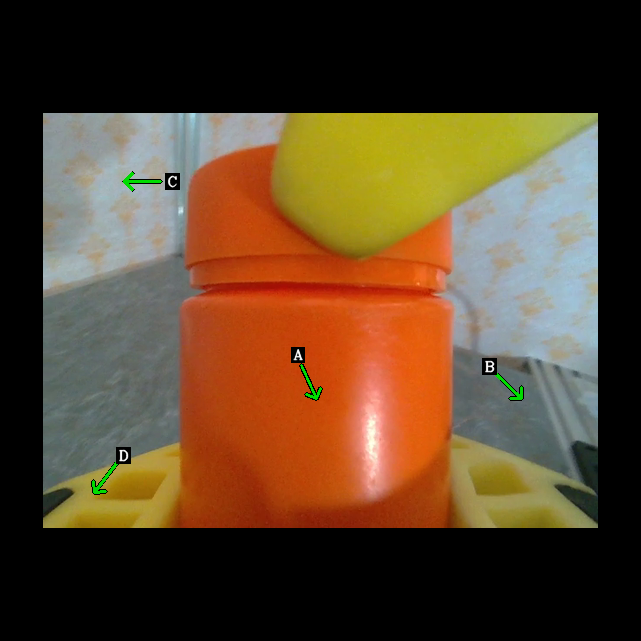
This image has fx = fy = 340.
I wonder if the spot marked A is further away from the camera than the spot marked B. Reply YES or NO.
NO
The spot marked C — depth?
59.1 centimeters
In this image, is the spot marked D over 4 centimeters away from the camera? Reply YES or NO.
YES
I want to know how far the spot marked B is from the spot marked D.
53.7 centimeters
